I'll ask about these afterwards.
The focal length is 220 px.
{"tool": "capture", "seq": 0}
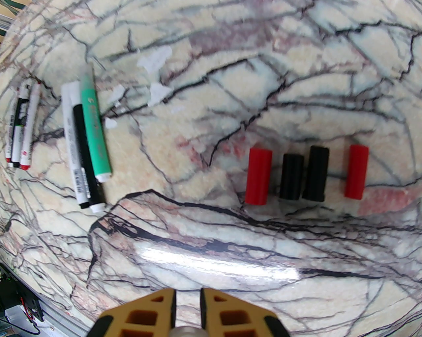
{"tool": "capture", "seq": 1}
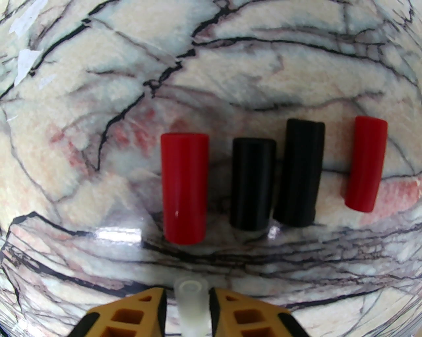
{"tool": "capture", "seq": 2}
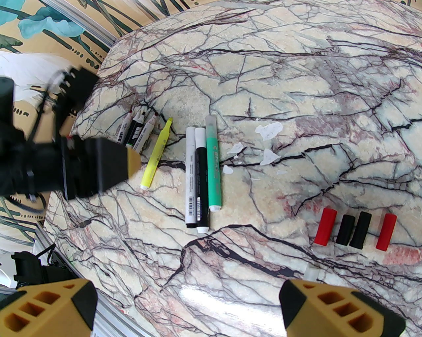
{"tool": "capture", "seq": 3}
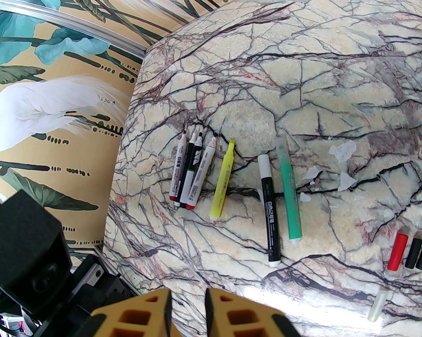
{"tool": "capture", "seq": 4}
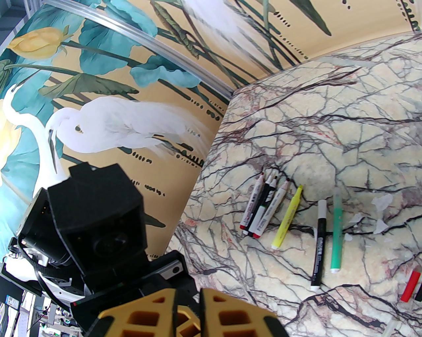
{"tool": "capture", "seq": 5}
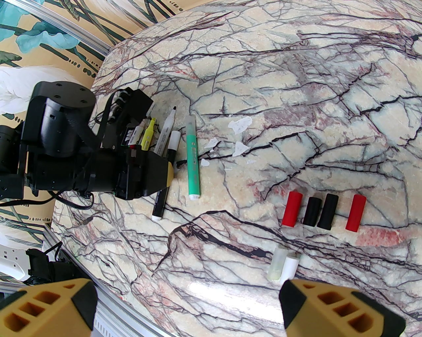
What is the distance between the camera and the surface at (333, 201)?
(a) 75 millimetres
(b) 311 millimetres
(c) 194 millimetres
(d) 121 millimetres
c
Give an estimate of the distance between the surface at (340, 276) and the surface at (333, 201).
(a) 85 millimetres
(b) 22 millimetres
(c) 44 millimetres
a
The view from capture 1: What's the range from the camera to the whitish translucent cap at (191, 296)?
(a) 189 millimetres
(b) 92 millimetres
b
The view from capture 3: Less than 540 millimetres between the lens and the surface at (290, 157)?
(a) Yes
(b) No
a
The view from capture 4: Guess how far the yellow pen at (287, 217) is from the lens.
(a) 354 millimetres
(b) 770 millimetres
a
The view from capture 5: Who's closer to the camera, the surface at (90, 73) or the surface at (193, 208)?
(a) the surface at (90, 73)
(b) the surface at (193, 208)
b
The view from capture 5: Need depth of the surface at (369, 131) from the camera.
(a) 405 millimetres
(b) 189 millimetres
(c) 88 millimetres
b
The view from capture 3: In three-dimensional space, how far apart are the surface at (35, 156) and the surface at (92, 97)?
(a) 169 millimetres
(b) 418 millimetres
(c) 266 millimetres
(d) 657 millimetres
c
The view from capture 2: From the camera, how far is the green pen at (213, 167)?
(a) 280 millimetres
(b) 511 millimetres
a
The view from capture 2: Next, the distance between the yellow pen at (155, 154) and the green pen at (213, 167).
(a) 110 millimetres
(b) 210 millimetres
a
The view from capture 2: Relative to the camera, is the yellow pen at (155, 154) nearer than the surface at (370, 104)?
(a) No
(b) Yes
a
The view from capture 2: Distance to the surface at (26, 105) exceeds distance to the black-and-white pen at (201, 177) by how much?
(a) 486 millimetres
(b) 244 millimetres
b
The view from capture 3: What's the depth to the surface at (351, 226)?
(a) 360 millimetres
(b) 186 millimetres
b
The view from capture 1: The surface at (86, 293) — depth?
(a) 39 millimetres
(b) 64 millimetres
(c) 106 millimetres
c
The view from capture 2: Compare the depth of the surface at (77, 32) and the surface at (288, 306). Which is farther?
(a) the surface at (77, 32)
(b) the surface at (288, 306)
a
